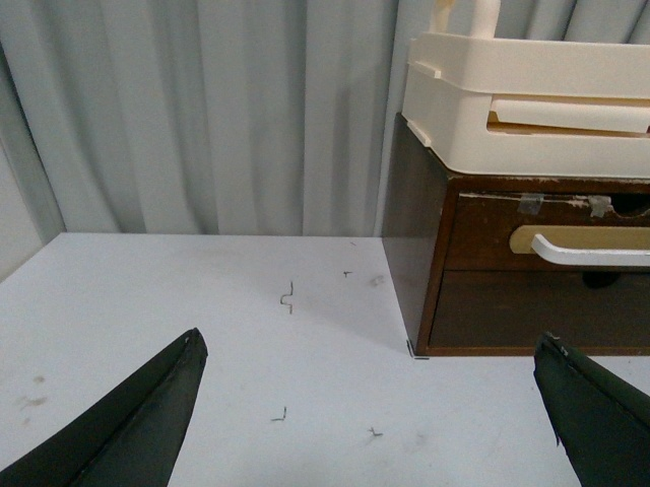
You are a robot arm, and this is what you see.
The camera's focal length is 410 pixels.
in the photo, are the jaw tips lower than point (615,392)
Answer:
no
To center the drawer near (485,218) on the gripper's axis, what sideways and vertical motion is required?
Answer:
13.7 cm to the right, 8.9 cm down
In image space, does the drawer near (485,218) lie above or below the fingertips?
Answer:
above
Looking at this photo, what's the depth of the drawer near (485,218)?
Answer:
36.5 cm
